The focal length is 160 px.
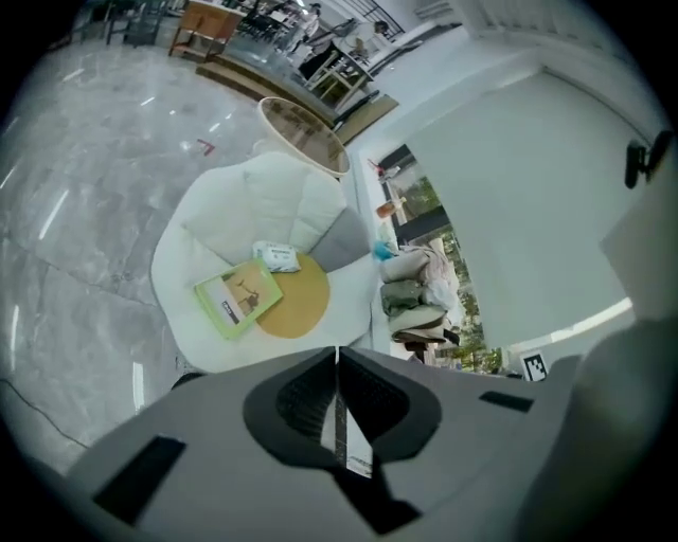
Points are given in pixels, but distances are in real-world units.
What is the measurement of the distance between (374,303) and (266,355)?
0.534 meters

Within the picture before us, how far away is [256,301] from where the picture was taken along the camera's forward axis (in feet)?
1.481

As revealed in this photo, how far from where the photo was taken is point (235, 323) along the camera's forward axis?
14.54 inches

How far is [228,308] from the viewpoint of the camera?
366 millimetres

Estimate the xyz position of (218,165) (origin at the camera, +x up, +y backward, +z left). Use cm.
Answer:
(63.9, -73.5, 72.2)

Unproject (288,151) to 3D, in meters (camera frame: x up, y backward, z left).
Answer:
(0.478, -0.543, 0.197)

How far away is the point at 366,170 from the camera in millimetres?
1251

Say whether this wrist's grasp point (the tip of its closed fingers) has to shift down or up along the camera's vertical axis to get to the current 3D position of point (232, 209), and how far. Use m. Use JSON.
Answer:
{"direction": "up", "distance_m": 0.246}

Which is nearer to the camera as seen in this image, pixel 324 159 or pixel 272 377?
pixel 272 377

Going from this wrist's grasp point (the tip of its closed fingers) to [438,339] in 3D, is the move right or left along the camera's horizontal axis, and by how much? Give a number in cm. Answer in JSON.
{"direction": "right", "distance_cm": 39.1}

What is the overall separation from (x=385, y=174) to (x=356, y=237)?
3.313ft

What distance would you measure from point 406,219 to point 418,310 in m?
0.909

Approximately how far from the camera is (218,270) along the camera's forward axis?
397mm

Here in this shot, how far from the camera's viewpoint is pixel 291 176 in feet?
1.788

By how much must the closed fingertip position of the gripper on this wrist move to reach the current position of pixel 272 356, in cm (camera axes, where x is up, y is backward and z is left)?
(-22.8, -35.8, 22.1)

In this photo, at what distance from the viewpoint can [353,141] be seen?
1.533m

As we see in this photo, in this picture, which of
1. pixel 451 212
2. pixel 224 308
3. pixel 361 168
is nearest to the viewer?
pixel 224 308

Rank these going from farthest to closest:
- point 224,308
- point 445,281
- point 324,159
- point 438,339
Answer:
point 324,159
point 445,281
point 438,339
point 224,308

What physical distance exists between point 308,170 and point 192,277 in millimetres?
561

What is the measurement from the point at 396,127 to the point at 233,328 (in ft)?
6.118

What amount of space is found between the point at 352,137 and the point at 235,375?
2177mm

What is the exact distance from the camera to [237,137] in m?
0.868

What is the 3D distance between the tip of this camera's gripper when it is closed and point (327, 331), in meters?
0.570

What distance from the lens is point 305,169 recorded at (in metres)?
0.579

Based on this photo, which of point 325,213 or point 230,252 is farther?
point 325,213

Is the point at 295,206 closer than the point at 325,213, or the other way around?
the point at 295,206

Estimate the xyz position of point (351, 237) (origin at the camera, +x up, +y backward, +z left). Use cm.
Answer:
(16.0, -76.2, -6.4)
